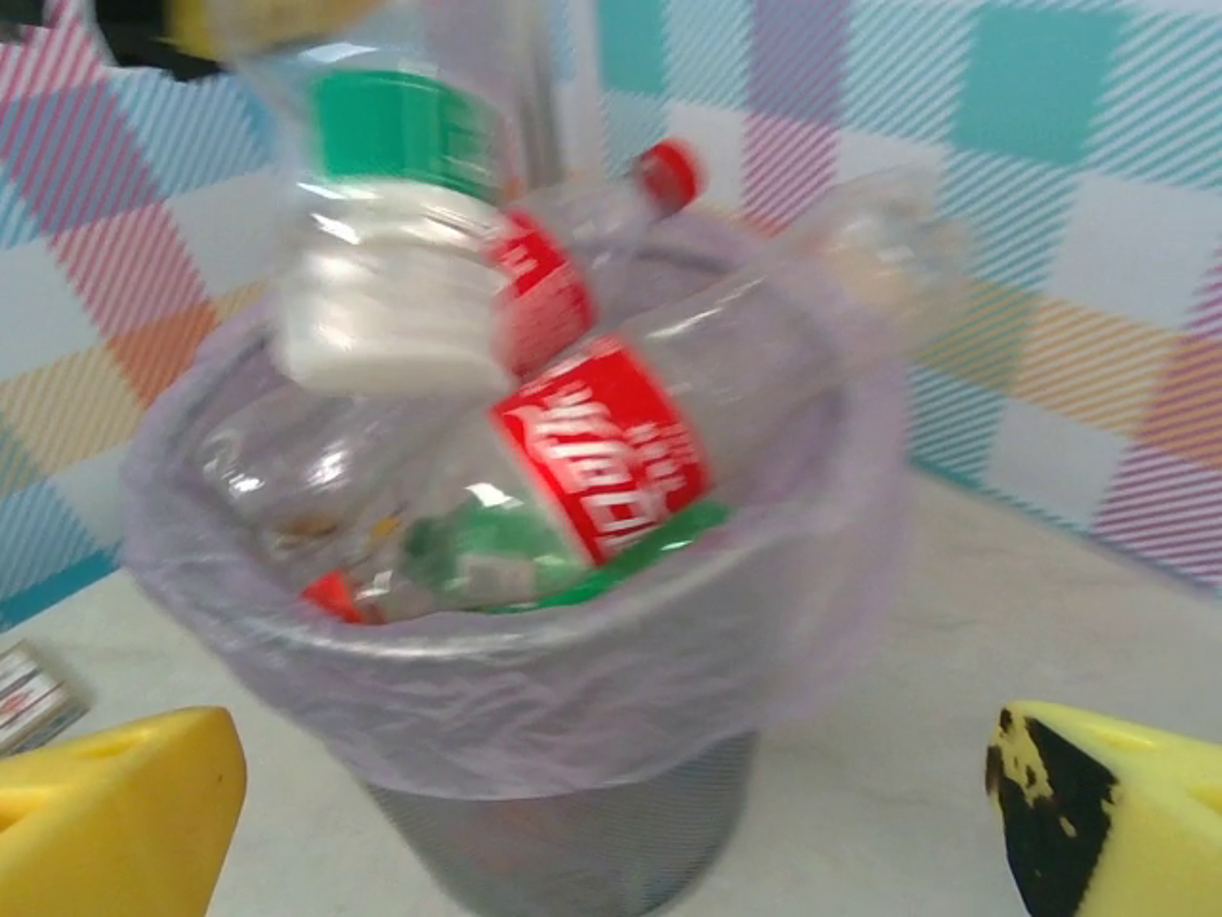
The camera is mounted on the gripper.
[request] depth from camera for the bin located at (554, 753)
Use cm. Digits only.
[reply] 21.6
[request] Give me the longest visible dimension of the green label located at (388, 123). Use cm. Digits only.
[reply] 3.0
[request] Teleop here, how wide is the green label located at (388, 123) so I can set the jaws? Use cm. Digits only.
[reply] 1.7
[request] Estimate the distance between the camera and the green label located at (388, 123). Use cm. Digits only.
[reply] 12.0
